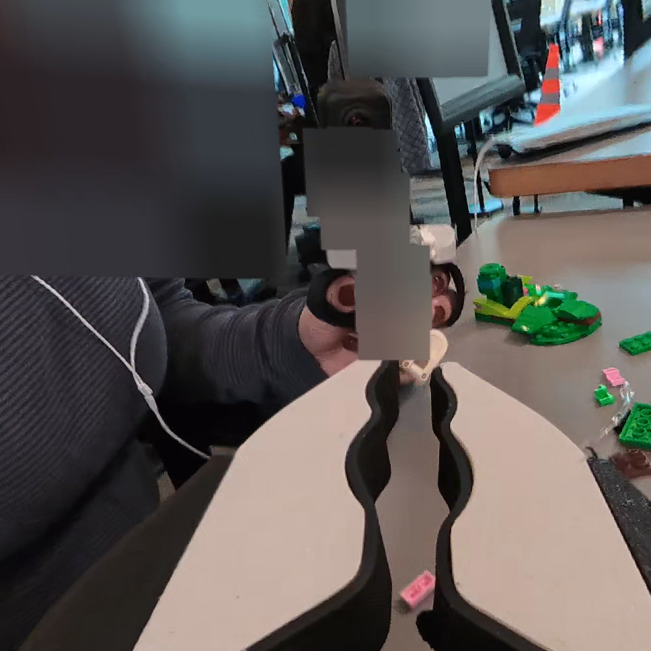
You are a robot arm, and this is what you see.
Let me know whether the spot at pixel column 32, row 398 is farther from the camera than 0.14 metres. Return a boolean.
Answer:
True
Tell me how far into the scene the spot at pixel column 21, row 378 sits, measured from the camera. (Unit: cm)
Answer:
30.9
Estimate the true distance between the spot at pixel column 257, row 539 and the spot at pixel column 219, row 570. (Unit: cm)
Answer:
0.7
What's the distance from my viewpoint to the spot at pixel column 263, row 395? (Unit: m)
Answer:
0.413
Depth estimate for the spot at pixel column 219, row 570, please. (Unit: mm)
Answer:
72
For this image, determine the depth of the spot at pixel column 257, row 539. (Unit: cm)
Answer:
7.7
